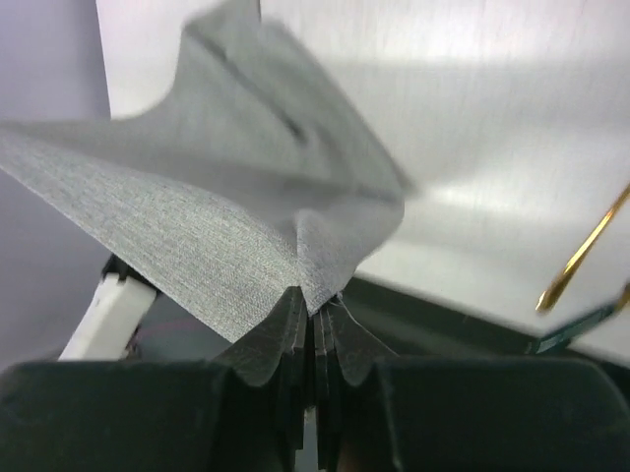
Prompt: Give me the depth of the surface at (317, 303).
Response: about 11.8 cm

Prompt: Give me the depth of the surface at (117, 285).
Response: about 48.0 cm

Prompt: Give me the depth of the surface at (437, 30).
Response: about 33.6 cm

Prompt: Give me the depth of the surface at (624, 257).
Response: about 30.2 cm

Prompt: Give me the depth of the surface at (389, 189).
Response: about 39.7 cm

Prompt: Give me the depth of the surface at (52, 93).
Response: about 63.6 cm

